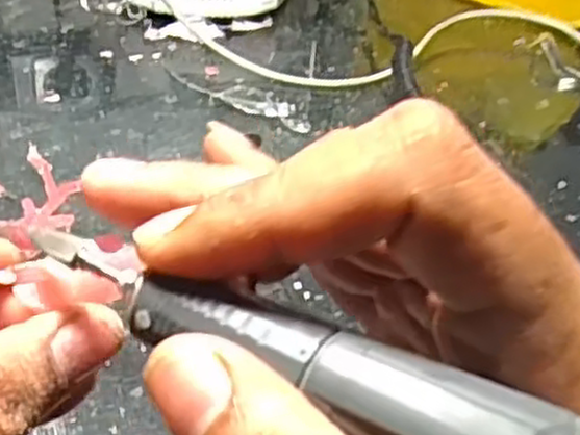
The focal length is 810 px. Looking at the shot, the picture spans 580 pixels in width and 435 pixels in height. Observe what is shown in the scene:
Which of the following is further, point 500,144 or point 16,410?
point 500,144

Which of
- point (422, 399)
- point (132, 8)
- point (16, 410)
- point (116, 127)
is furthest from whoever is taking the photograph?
point (132, 8)

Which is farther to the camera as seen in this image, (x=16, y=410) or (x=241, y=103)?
(x=241, y=103)

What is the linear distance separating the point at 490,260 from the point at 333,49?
398 mm

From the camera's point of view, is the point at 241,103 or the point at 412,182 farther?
the point at 241,103

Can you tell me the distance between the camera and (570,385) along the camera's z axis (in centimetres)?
12.8

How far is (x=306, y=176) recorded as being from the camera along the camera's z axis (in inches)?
4.99

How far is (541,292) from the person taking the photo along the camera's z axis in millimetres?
125

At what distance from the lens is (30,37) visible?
1.557 ft

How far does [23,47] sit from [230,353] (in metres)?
0.390

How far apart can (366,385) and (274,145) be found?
307mm

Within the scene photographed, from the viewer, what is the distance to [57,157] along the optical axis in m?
0.390

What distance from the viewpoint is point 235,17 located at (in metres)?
0.498

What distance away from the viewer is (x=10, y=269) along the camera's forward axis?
0.516 ft

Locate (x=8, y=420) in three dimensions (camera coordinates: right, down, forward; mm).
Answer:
(-52, 37, 143)

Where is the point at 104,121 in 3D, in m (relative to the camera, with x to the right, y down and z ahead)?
(-0.096, -0.050, 0.417)

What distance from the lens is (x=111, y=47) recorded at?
47.6cm

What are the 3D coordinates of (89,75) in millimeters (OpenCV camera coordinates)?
(-113, -80, 452)

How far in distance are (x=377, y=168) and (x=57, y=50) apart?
38.8 cm

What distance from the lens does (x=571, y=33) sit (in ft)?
1.722

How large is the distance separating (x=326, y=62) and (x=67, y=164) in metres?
0.180

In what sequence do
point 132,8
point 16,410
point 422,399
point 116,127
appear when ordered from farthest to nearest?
point 132,8 > point 116,127 > point 16,410 > point 422,399
